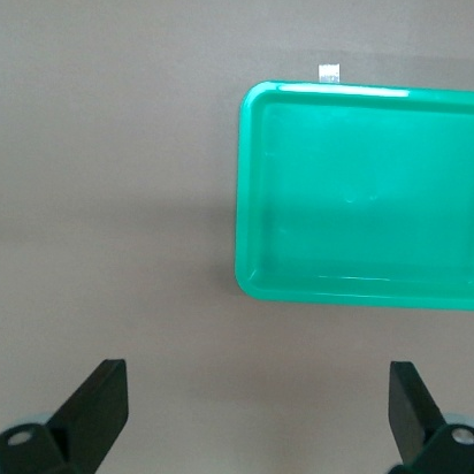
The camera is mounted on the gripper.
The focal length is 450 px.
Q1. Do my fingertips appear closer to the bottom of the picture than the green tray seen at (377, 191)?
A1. yes

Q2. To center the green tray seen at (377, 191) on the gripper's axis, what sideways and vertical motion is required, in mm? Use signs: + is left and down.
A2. (-123, -41)

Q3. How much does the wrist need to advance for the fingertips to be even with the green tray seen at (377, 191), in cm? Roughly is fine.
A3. 40

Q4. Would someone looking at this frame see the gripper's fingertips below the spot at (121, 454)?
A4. no

